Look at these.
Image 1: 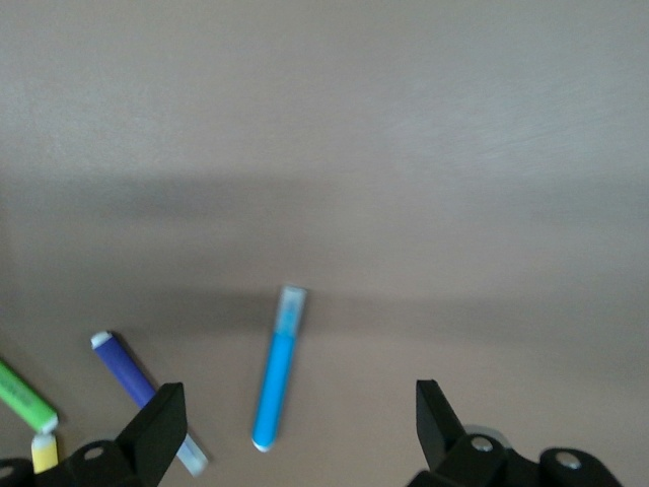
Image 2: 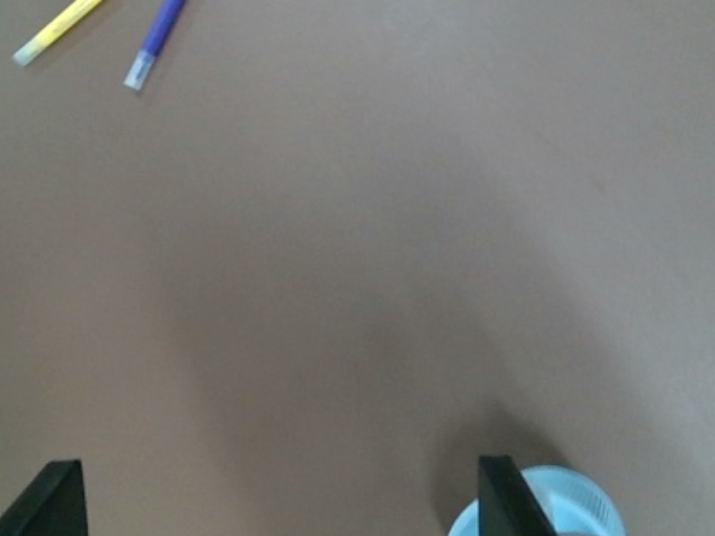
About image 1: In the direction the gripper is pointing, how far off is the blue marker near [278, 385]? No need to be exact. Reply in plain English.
About 12 cm along the axis.
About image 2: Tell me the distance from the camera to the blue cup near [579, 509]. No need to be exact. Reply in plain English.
It's roughly 36 cm from the lens.
